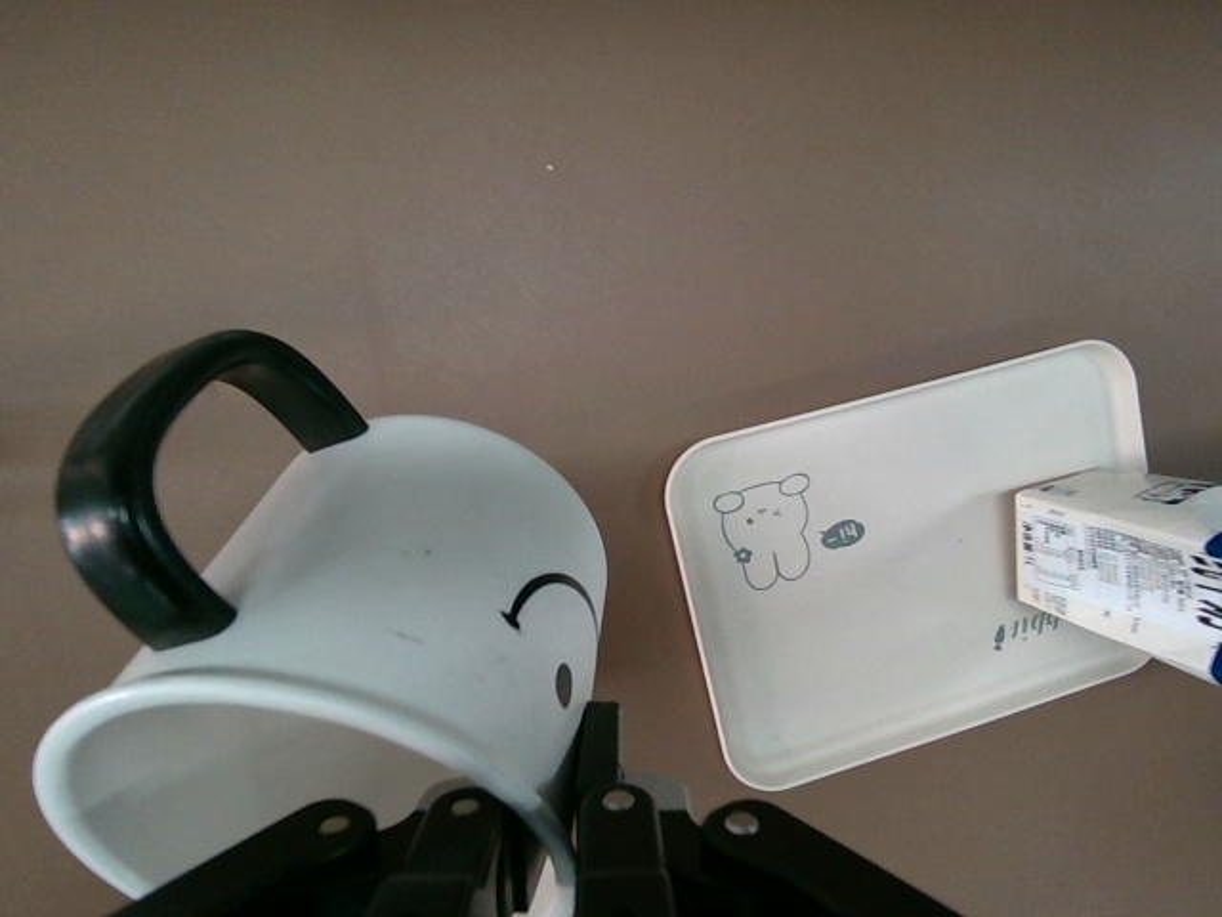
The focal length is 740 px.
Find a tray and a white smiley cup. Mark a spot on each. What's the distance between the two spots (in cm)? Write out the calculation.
Tray: at (842, 533), depth ≈ 44.3 cm
White smiley cup: at (388, 635), depth ≈ 11.9 cm
Difference across the image ≈ 17.3 cm
Depth difference = 44.3 − 11.9 = 32.4 cm
Distance = √(difference across the image² + depth difference²) = √(17.3² + 32.4²) = 36.7 cm
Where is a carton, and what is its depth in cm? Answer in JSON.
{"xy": [1117, 545], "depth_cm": 36.7}
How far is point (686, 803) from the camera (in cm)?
13.3
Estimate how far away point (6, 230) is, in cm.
35.9
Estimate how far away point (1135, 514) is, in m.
0.365
